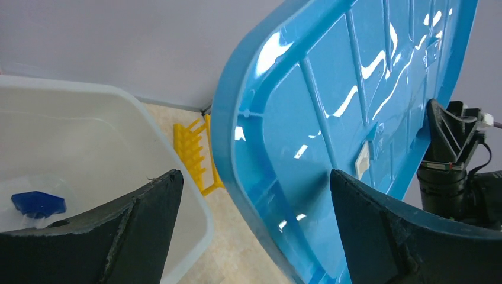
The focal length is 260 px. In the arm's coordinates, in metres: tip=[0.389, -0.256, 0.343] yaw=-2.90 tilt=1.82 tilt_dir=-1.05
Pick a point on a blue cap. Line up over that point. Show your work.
Blue cap: pixel (39, 204)
Going straight down, the gripper lands at: (255, 175)
Error right in the picture ~ -0.082 m
Error up in the picture ~ 0.116 m, after correcting for the viewing angle (in raw pixels, the point is below the landing spot)
Picture right, in the arm's axes = (cos(yaw), sin(yaw)) = (cos(-2.90), sin(-2.90)) = (-0.971, -0.239)
Picture up, in the arm's axes = (-sin(yaw), cos(yaw)) = (0.239, -0.971)
Move = error right * picture right + error up * picture up = -0.082 * (-0.971, -0.239) + 0.116 * (0.239, -0.971) = (0.107, -0.093) m
Target = tip + move = (0.389, -0.256) + (0.107, -0.093) = (0.496, -0.349) m
Distance to move = sqrt(0.107**2 + (-0.093)**2) = 0.142 m
Lined up already (within 0.02 m)? 0.142 >= 0.02, so no
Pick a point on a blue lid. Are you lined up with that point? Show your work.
Blue lid: pixel (337, 69)
Going straight down, the gripper lands at: (255, 175)
Error right in the picture ~ -0.017 m, after correcting for the viewing angle (in raw pixels, the point is right of the landing spot)
Error up in the picture ~ 0.007 m
Picture right, in the arm's axes = (cos(yaw), sin(yaw)) = (cos(-2.90), sin(-2.90)) = (-0.971, -0.239)
Picture up, in the arm's axes = (-sin(yaw), cos(yaw)) = (0.239, -0.971)
Move = error right * picture right + error up * picture up = -0.017 * (-0.971, -0.239) + 0.007 * (0.239, -0.971) = (0.018, -0.003) m
Target = tip + move = (0.389, -0.256) + (0.018, -0.003) = (0.407, -0.259) m
Distance to move = sqrt(0.018**2 + (-0.003)**2) = 0.018 m
Lined up (within 0.02 m)? 0.018 < 0.02, so yes
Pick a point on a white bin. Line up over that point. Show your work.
White bin: pixel (84, 143)
Going straight down, the gripper lands at: (255, 175)
Error right in the picture ~ -0.097 m
Error up in the picture ~ 0.183 m
Picture right, in the arm's axes = (cos(yaw), sin(yaw)) = (cos(-2.90), sin(-2.90)) = (-0.971, -0.239)
Picture up, in the arm's axes = (-sin(yaw), cos(yaw)) = (0.239, -0.971)
Move = error right * picture right + error up * picture up = -0.097 * (-0.971, -0.239) + 0.183 * (0.239, -0.971) = (0.138, -0.155) m
Target = tip + move = (0.389, -0.256) + (0.138, -0.155) = (0.527, -0.411) m
Distance to move = sqrt(0.138**2 + (-0.155)**2) = 0.208 m
Lined up already (within 0.02 m)? 0.208 >= 0.02, so no
